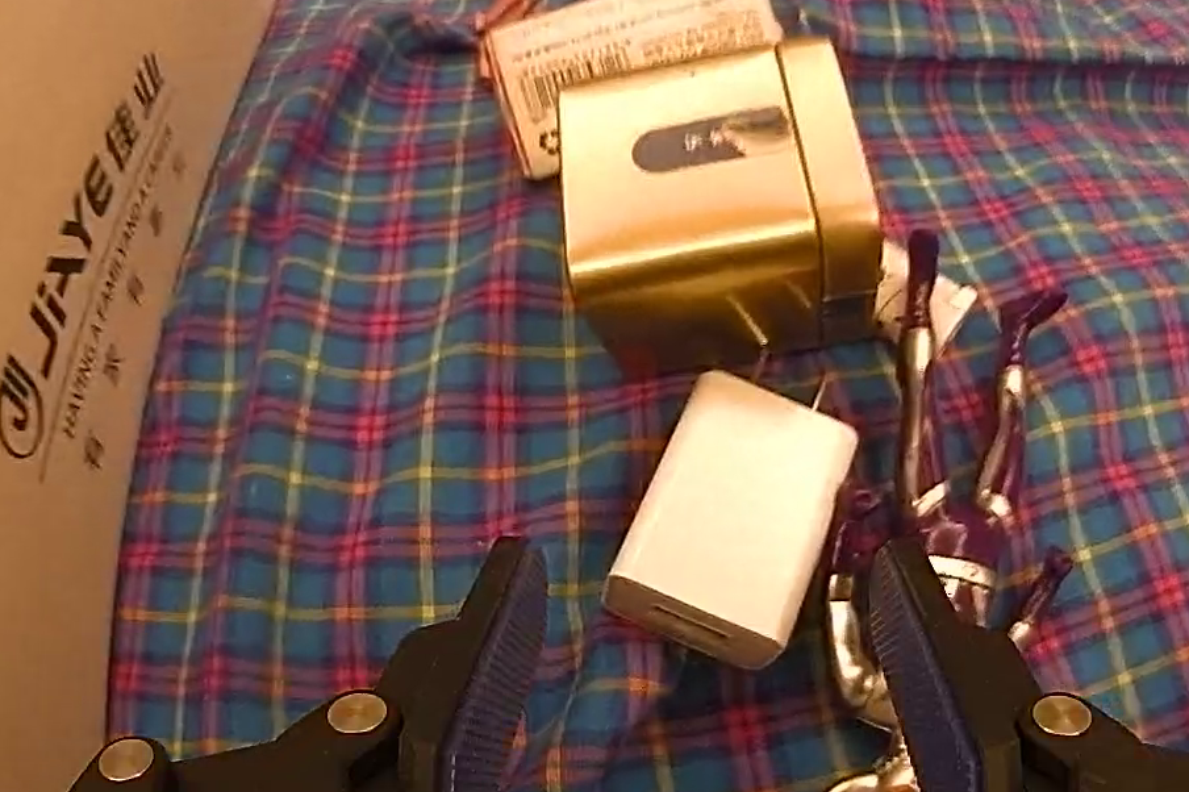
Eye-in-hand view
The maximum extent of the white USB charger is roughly two inches.
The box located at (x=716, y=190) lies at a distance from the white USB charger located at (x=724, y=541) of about two inches.
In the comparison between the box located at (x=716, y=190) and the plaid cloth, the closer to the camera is the box.
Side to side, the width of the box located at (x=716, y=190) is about two inches.
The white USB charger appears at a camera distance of five inches.
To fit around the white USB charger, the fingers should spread one inch.
